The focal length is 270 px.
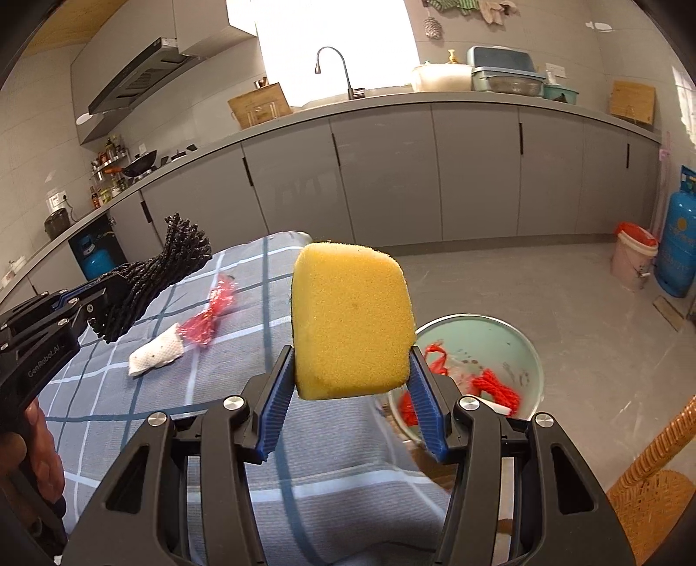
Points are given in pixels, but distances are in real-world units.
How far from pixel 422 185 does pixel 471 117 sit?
0.39m

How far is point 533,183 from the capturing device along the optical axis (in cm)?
97.4

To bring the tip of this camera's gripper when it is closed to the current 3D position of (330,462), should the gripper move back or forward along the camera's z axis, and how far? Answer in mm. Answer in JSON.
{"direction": "forward", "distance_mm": 42}

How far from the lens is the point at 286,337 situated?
30.0 centimetres

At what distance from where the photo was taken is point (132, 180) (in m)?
1.37

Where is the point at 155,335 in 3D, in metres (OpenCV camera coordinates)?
(-0.315, 0.080, 0.349)

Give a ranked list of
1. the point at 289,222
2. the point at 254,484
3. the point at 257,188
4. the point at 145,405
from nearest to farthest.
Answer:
1. the point at 254,484
2. the point at 145,405
3. the point at 257,188
4. the point at 289,222

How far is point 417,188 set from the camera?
3.593 feet

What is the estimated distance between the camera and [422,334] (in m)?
0.39

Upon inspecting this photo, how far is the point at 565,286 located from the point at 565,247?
380 mm

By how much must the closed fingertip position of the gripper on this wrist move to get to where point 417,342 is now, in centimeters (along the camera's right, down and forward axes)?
(10.3, 5.0, 26.3)

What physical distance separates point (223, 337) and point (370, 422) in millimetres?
220

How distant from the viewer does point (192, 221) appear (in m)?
1.31

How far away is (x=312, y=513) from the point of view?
0.14 m

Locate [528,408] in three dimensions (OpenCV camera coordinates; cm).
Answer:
(23.8, 16.3, 27.0)

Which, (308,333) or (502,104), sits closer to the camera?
(308,333)

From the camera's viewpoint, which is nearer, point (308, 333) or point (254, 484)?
point (308, 333)

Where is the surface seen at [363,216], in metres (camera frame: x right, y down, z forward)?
(0.069, -0.319, 1.207)

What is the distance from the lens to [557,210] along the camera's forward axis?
3.337ft

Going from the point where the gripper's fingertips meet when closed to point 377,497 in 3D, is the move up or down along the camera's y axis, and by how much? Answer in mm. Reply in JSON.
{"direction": "down", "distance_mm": 111}

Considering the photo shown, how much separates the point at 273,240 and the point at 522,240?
1221 millimetres

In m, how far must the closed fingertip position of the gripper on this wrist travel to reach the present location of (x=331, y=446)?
0.10

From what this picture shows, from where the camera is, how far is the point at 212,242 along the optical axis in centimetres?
138.4

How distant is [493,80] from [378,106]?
22.82 inches

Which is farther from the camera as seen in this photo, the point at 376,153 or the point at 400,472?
the point at 376,153

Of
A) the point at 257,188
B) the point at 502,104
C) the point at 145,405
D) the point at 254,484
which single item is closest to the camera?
the point at 254,484

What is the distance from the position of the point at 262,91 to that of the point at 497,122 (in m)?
1.28
